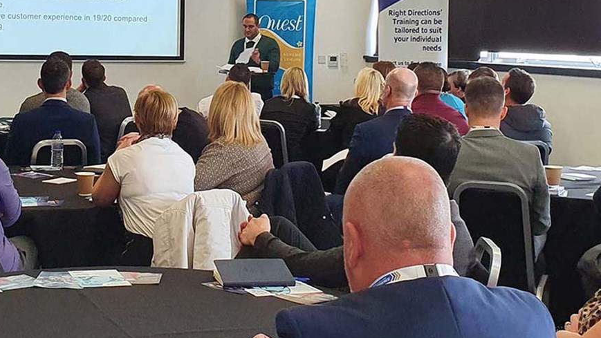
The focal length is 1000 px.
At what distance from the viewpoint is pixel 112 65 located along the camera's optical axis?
11.8m

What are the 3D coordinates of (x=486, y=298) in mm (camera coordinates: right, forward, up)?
(291, 1597, -203)

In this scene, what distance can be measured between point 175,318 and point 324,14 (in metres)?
9.79

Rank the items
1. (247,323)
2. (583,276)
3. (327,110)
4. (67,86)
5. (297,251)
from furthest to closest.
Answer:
(327,110)
(67,86)
(583,276)
(297,251)
(247,323)

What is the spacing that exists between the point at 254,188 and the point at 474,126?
3.84 ft

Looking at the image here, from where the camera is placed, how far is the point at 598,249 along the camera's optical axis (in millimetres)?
4740

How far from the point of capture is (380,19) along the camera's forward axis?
1114 cm

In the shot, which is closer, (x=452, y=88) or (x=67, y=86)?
(x=67, y=86)

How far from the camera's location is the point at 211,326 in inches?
102

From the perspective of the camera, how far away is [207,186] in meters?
4.74

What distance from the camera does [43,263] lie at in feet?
14.9

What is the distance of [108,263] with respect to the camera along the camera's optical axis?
4.74 m

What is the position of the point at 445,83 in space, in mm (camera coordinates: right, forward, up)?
(1144, 8006, 681)

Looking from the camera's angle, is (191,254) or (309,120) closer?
(191,254)

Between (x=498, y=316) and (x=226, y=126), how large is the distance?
3.30m

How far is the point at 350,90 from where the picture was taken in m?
12.5

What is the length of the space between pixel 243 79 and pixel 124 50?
3.86m

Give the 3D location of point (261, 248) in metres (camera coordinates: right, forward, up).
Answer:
(-0.13, 3.38, -0.27)

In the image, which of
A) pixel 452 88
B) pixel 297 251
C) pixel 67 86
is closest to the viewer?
pixel 297 251

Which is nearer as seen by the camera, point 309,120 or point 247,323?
point 247,323

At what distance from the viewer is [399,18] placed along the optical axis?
10.9 metres

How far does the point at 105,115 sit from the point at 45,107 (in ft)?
4.68

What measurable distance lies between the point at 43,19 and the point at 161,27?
1407 mm
